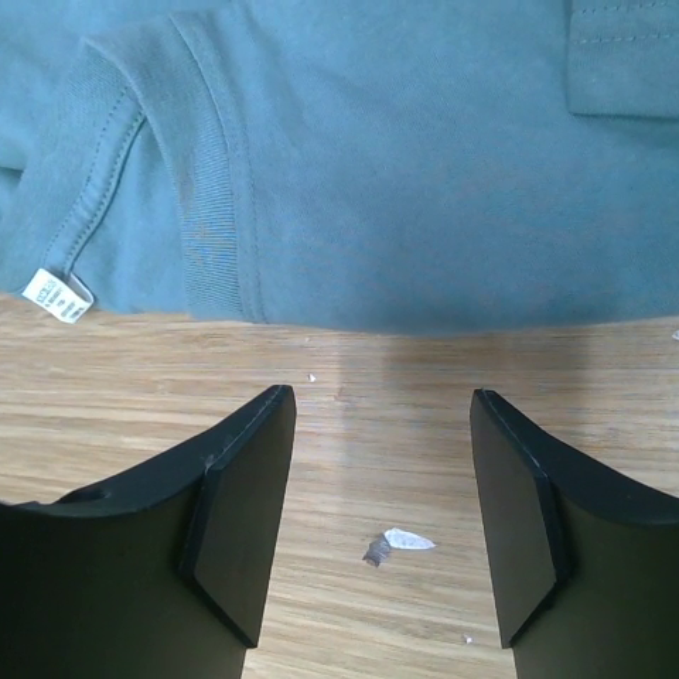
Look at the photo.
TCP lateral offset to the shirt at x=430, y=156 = Right: 0.014 metres
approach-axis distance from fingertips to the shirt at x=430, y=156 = 0.057 metres
